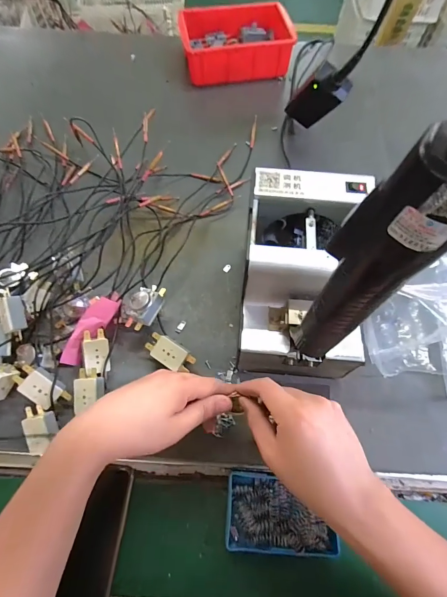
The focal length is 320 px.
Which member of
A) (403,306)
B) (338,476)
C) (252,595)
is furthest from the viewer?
(403,306)

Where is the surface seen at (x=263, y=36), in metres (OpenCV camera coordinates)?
(0.077, -0.512, 0.639)

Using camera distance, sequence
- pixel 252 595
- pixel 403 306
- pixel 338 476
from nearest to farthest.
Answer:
pixel 338 476 → pixel 252 595 → pixel 403 306

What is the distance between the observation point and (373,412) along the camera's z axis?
37.0cm

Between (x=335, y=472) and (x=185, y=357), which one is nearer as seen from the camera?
(x=335, y=472)

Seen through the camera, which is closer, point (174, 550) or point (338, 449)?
point (338, 449)

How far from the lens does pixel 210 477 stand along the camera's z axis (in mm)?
363

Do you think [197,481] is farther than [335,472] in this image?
Yes

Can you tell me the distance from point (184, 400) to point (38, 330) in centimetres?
22.0

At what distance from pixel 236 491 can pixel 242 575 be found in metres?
0.078

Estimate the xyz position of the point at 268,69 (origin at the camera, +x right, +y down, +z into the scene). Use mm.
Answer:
(82, -424, 605)

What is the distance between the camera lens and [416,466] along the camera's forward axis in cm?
34.5

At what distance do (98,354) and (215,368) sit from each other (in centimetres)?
13.6

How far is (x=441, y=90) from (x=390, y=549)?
0.811m

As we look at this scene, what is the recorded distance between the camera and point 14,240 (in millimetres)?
441

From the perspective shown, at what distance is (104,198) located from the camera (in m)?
0.447

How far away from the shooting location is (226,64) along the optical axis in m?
0.587

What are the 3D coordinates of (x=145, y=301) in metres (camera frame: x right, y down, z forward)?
(-0.089, 0.004, 0.369)

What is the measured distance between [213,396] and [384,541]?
0.163 meters

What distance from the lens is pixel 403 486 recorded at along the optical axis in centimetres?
36.1

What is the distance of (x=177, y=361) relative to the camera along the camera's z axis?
0.369 meters

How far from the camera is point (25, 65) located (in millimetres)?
698

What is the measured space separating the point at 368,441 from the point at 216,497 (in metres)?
0.181
